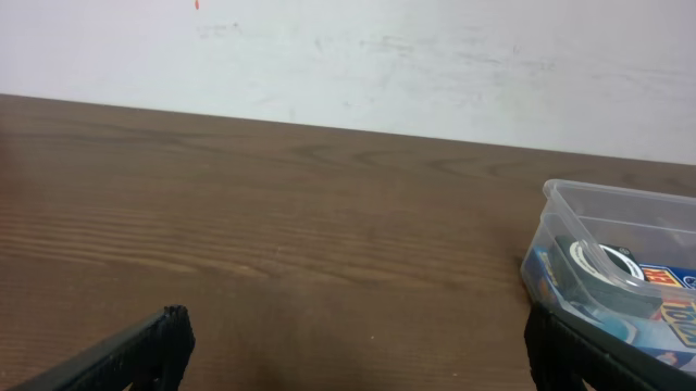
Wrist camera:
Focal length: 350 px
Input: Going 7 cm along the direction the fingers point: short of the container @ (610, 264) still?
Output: yep
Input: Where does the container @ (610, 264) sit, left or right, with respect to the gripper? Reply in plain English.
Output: right
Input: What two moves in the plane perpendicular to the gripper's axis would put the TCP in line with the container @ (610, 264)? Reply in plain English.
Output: It's 17.8 cm right and 7.5 cm down.
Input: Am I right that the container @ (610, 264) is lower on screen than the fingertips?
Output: Nope.
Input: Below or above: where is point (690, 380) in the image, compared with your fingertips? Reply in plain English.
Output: In the image, point (690, 380) is below the fingertips.
